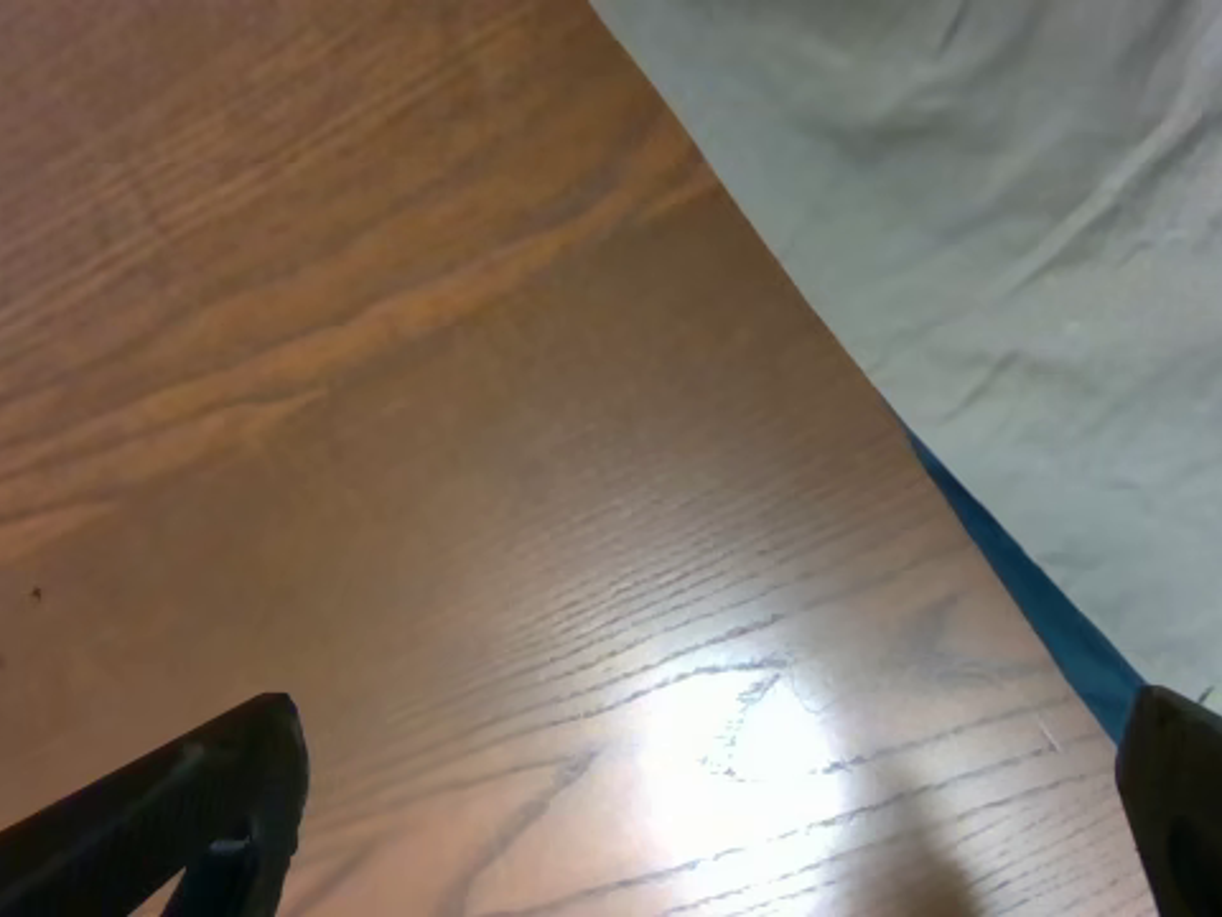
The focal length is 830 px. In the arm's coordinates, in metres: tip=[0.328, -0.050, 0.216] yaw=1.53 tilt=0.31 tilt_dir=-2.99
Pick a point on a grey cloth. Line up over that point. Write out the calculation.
Grey cloth: pixel (1139, 217)
Spot straight below the gripper: (745, 473)
Offset right in the picture: about 0.139 m
Offset up in the picture: about 0.095 m
Picture right, in the arm's axes = (cos(yaw), sin(yaw)) = (cos(1.53), sin(1.53)) = (0.041, 0.999)
Picture up, in the arm's axes = (-sin(yaw), cos(yaw)) = (-0.999, 0.041)
Move = offset right * picture right + offset up * picture up = 0.139 * (0.041, 0.999) + 0.095 * (-0.999, 0.041) = (-0.089, 0.143) m
Target = tip + move = (0.328, -0.050) + (-0.089, 0.143) = (0.239, 0.093) m
Distance to move = sqrt((-0.089)^2 + 0.143^2) = 0.168 m
Lined up before the move (within 0.02 m)? 0.168 >= 0.02, so no
